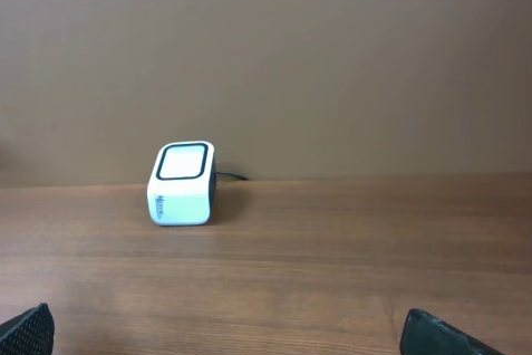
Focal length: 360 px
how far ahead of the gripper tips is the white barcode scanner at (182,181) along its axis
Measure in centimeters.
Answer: The white barcode scanner at (182,181): 39.8 centimeters.
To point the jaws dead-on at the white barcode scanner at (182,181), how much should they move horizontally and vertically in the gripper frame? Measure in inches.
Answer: It's 2.6 inches left and 4.9 inches down.
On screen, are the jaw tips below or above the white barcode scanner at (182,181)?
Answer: In the image, the jaw tips are below the white barcode scanner at (182,181).
